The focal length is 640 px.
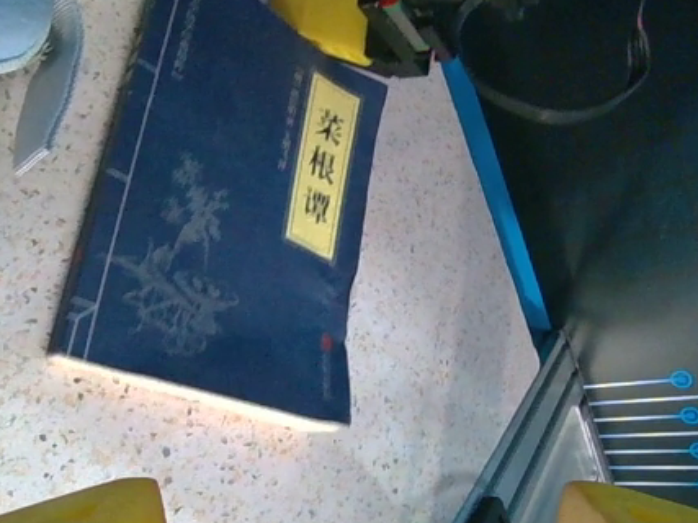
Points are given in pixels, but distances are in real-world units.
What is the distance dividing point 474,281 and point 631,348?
0.195 meters

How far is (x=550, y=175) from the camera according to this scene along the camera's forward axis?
53.9cm

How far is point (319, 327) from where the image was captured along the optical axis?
29.2 cm

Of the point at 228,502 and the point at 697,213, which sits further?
the point at 697,213

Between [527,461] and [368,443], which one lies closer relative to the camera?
[368,443]

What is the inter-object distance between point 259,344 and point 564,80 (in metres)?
0.368

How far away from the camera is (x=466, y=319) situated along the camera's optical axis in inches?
17.22

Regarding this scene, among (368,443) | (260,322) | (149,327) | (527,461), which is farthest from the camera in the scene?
(527,461)

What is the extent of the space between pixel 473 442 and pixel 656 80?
29.9 cm

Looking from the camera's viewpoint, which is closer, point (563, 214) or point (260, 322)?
point (260, 322)

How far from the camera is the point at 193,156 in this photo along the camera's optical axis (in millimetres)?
256

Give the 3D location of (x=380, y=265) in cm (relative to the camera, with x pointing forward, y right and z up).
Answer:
(36.6, 1.8, -0.3)

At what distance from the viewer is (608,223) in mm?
528

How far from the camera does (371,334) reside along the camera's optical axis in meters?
0.346

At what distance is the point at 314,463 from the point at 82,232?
0.147 m

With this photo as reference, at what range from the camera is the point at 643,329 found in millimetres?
544

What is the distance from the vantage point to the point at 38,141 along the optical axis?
0.187m

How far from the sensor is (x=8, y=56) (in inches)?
7.15

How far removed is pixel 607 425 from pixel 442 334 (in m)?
0.282

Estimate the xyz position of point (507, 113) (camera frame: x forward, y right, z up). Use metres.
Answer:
(0.539, 0.134, 0.124)

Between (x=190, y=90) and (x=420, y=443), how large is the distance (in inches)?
9.02

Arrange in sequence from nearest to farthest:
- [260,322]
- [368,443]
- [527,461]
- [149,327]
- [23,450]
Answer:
[23,450]
[149,327]
[260,322]
[368,443]
[527,461]

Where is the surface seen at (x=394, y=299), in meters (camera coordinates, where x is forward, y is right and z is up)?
(0.370, 0.027, -0.022)
